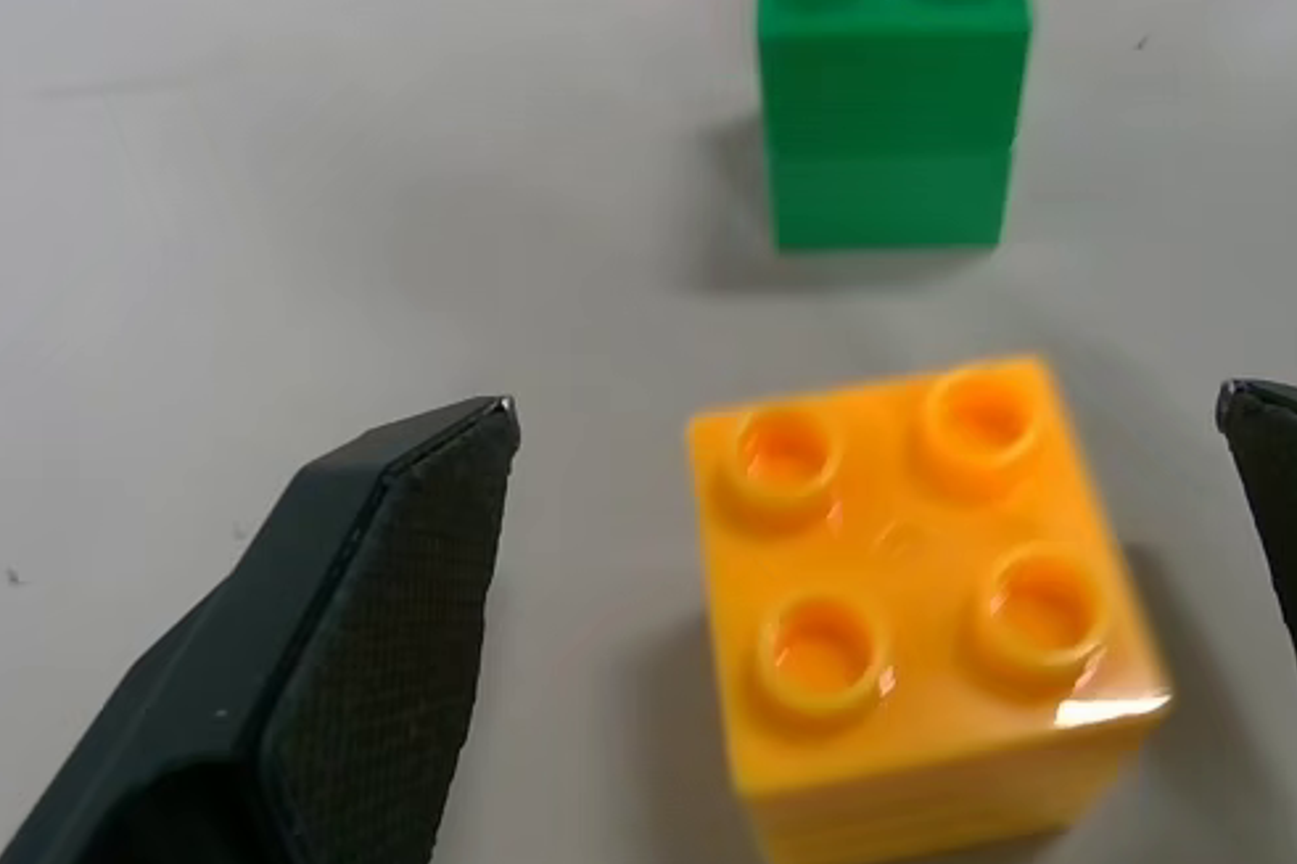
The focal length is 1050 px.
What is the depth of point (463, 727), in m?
0.085
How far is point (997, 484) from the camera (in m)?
0.087
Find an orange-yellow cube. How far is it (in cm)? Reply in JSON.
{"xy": [941, 675], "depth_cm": 8.0}
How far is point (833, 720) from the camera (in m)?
0.077
